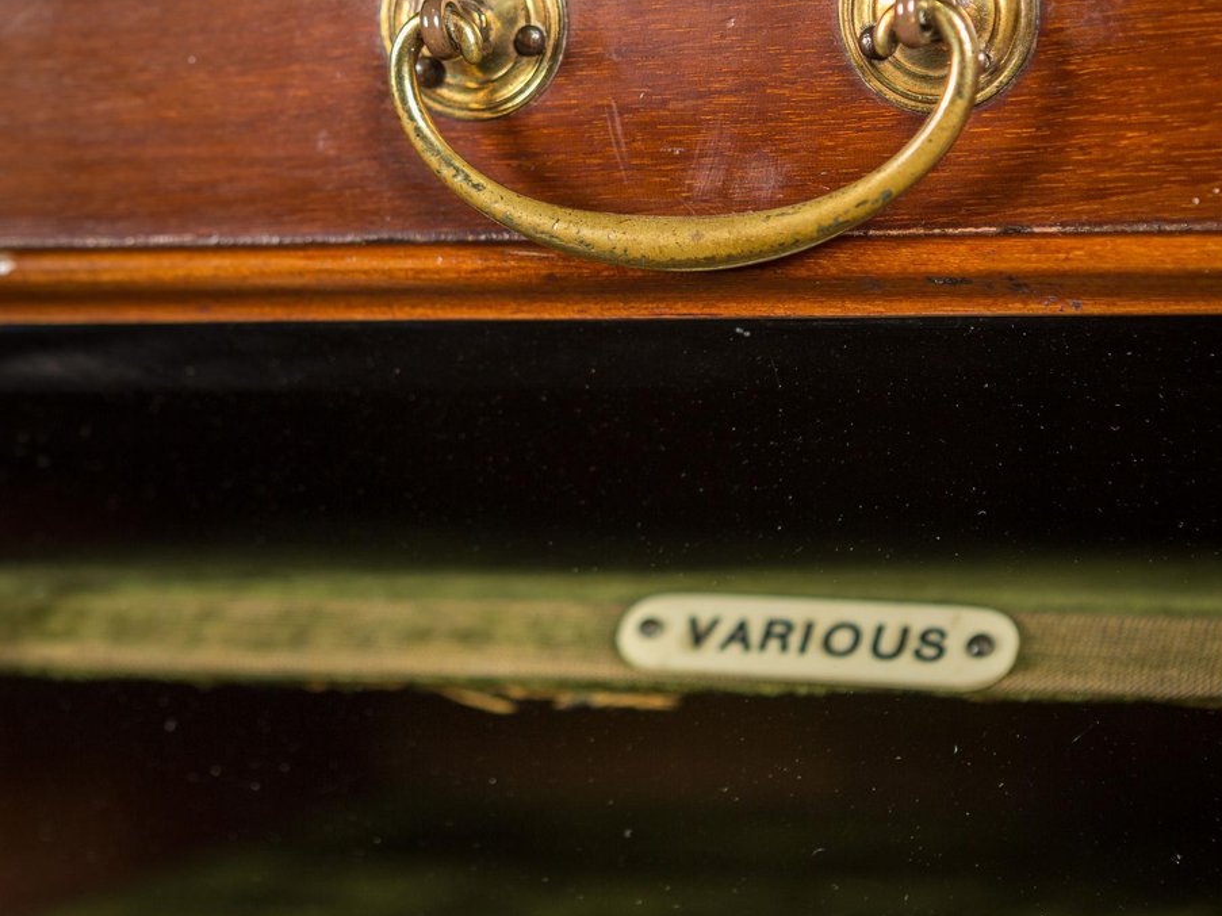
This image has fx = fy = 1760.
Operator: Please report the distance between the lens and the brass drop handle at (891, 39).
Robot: 11 inches
